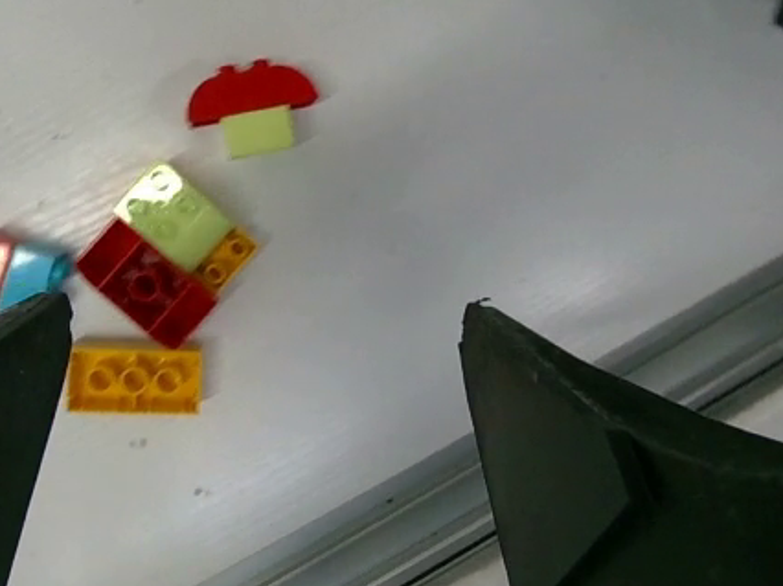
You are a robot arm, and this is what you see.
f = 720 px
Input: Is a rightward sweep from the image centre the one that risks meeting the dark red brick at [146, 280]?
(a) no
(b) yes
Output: a
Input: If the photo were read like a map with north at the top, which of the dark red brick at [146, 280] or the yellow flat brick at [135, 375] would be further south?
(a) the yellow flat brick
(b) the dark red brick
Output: a
